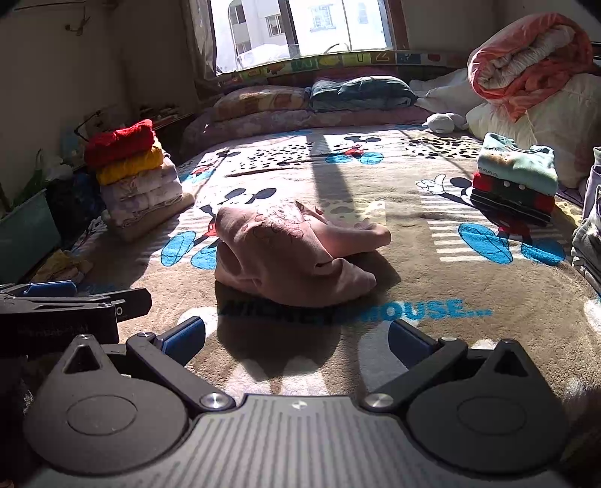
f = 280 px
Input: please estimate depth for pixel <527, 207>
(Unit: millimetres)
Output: ~418 mm
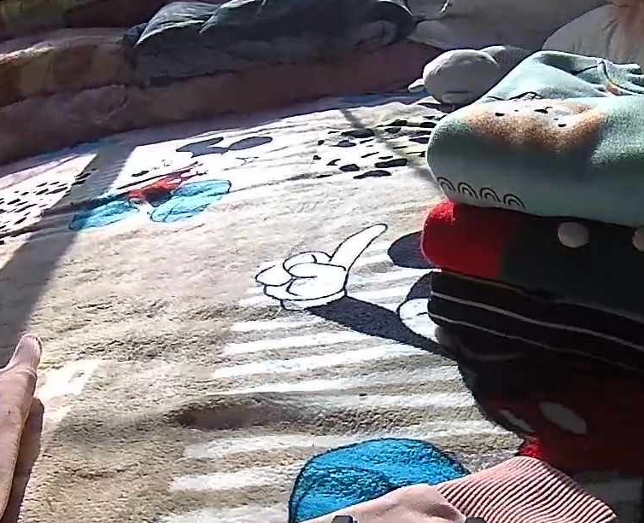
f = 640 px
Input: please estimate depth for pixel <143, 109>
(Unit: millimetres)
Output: ~1194 mm
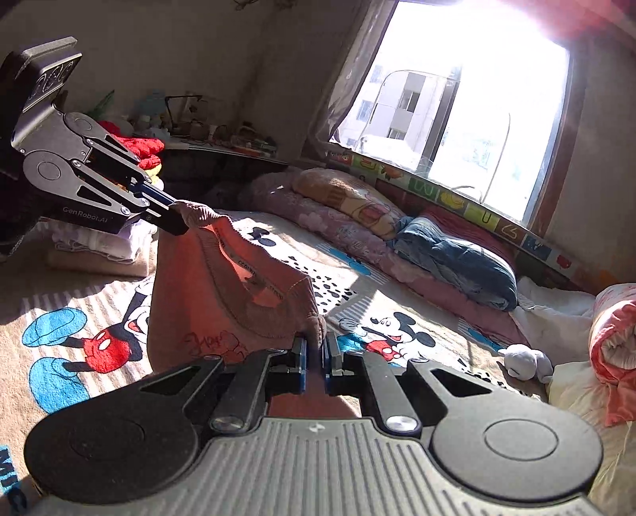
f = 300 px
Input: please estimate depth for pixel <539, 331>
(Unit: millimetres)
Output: ~819 mm
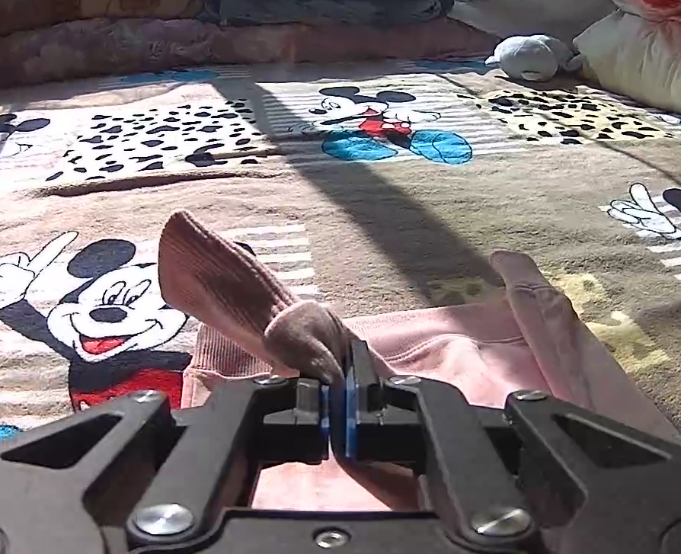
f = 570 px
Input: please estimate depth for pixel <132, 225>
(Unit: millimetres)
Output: ~500 mm
